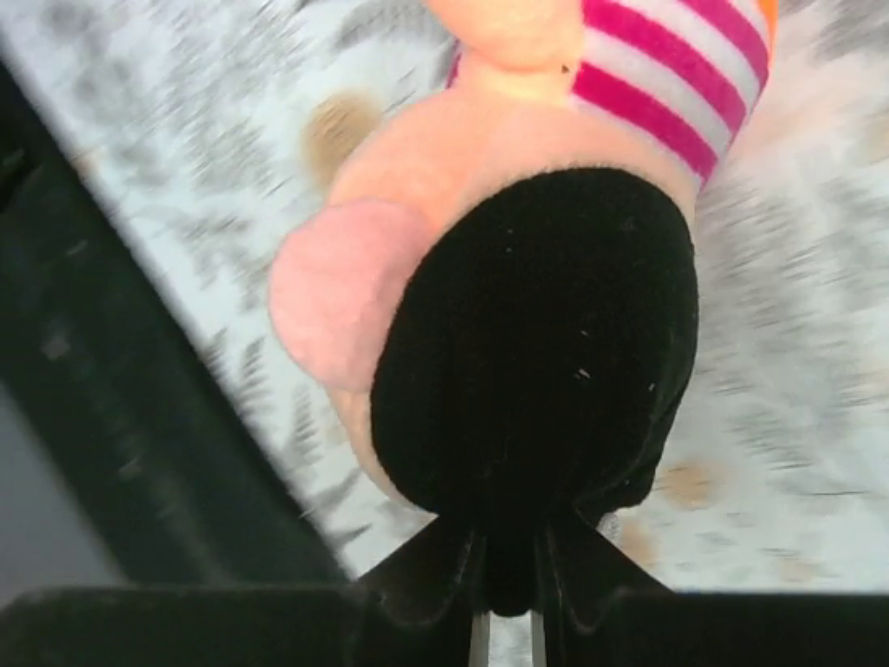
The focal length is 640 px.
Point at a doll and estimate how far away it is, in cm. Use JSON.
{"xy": [489, 299], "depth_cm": 10.2}
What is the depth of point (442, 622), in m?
0.065
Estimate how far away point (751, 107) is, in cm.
14.3
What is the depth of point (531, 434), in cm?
10.5
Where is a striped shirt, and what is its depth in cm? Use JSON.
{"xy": [675, 68], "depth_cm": 11.9}
